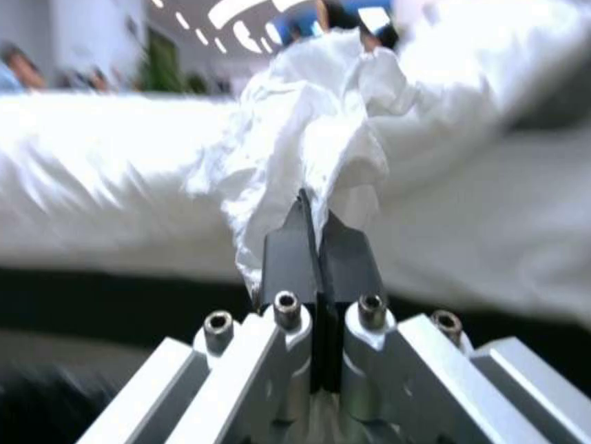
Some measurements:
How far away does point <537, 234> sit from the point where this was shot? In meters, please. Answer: 0.496 m.
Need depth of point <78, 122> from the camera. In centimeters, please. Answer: Maybe 56.5 cm.
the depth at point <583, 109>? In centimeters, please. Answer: Roughly 57.9 cm from the viewpoint.
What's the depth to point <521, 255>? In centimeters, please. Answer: Somewhere near 49.8 cm.
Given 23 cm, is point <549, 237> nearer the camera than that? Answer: No.
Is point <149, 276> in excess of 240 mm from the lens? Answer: Yes.
